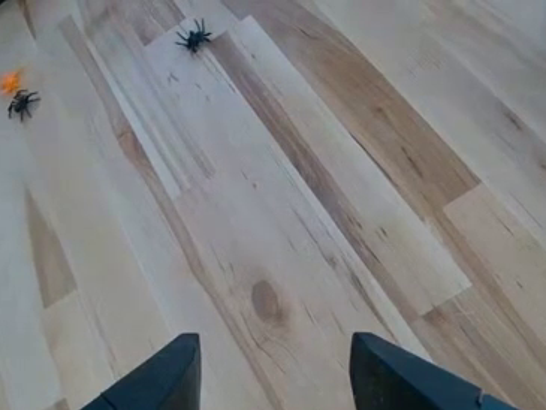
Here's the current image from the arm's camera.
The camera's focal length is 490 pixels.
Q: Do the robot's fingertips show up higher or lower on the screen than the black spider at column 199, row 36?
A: lower
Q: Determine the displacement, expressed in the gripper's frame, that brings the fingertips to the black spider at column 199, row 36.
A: left: 0.043 metres, up: 0.096 metres and forward: 0.358 metres
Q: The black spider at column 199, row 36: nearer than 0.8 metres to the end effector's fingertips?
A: yep
